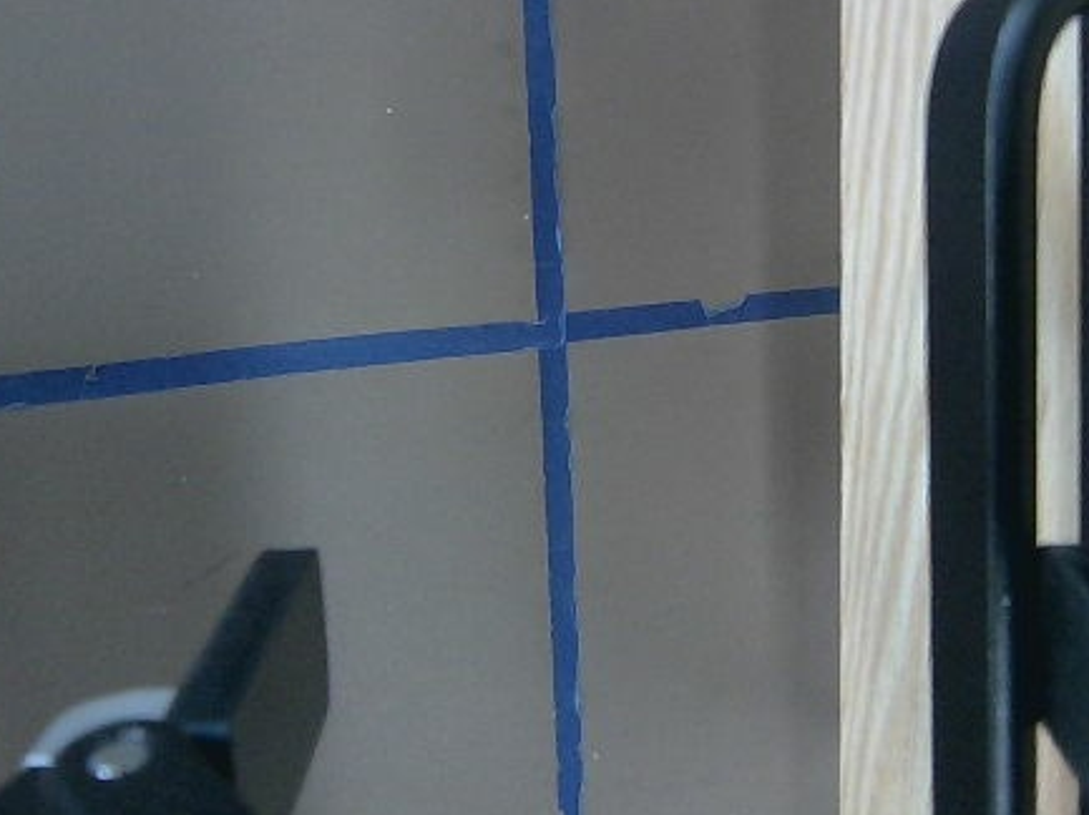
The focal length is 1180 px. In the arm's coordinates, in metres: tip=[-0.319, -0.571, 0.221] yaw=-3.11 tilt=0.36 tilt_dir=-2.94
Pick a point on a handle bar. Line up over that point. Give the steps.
Handle bar: pixel (982, 451)
Going straight down, the gripper lands at: (395, 324)
Gap right in the image: about 0.027 m
Gap up in the image: about 0.023 m, after correcting for the viewing angle (in raw pixels, the point is below the landing spot)
Image right, in the arm's axes = (cos(yaw), sin(yaw)) = (cos(-3.11), sin(-3.11)) = (-1.000, -0.032)
Image up, in the arm's axes = (-sin(yaw), cos(yaw)) = (0.032, -1.000)
Move = gap right * image right + gap up * image up = 0.027 * (-1.000, -0.032) + 0.023 * (0.032, -1.000) = (-0.026, -0.024) m
New position = tip + move = (-0.319, -0.571) + (-0.026, -0.024) = (-0.345, -0.595) m
Distance to move = sqrt((-0.026)^2 + (-0.024)^2) = 0.035 m
Lined up before the move (within 0.02 m)? 0.035 >= 0.02, so no
